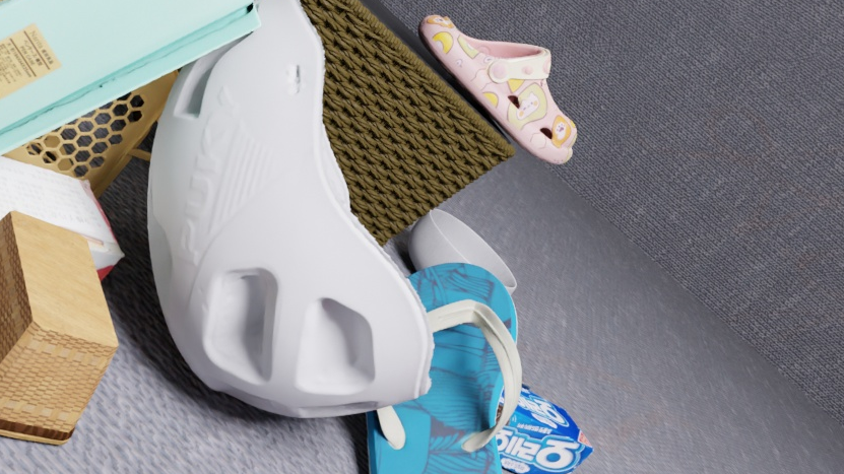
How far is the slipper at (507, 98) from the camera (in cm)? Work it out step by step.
Opposite edges: (430, 15), (567, 161)
Physical size across the line of sight ≈ 19.1 cm
Size in the image = √((567 − 430)² + (161 − 15)²) = 200 px
Focal length ≈ 930 px
Distance = focal length × physical size ÷ size in the image = 930 × 19.1 ÷ 200 = 88.8 cm
